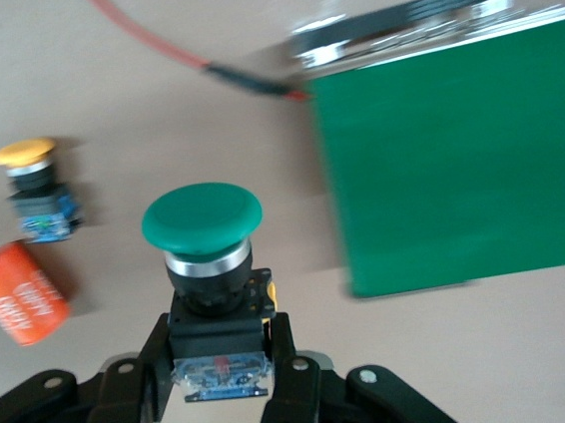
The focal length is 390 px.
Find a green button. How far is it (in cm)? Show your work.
Position in the image: (200, 218)
Opposite edges: (144, 218), (261, 218)
Size in pixels = 261 - 144 = 117 px
Physical size: about 3.8 cm
Distance = focal length * physical size / size in pixels = 390 * 3.8 / 117 = 12.7 cm
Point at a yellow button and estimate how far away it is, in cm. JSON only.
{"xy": [24, 153], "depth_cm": 27.9}
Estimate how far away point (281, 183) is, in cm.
30.4
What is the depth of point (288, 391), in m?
0.10
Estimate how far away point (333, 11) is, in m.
0.25
